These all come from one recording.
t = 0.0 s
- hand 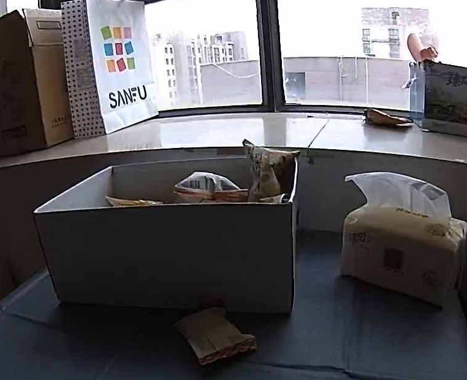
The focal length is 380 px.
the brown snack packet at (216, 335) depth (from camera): 32.1 cm
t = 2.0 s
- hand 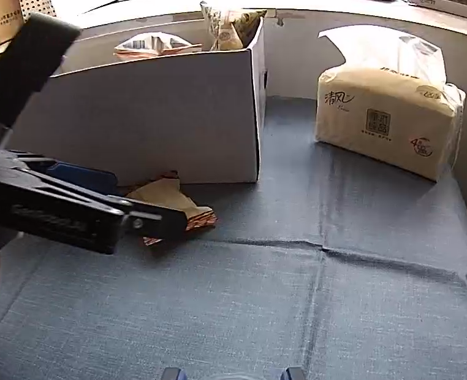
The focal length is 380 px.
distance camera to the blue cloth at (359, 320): 20.6 cm
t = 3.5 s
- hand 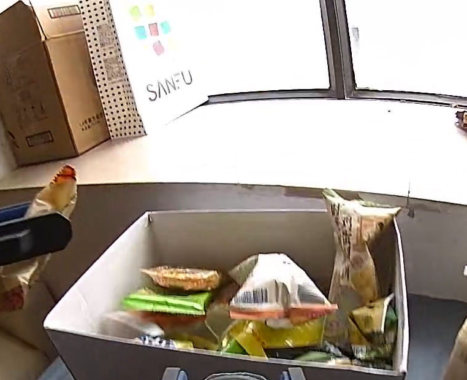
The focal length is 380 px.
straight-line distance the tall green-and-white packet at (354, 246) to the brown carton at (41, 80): 73.3 cm
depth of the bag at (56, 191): 17.6 cm
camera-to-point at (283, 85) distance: 99.8 cm
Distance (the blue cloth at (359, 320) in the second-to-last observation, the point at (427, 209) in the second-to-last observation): 13.7 cm
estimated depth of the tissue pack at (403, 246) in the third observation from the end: 37.1 cm
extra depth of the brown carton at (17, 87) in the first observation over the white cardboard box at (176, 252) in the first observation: 48.6 cm
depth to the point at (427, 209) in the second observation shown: 28.9 cm
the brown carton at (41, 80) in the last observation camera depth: 73.4 cm
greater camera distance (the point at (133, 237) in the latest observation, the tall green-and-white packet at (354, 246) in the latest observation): the point at (133, 237) in the latest observation
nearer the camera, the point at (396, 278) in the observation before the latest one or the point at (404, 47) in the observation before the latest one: the point at (396, 278) in the observation before the latest one
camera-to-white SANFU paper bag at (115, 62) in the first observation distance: 100.0 cm
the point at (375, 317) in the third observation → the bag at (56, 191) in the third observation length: 23.2 cm
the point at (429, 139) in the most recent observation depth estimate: 53.9 cm
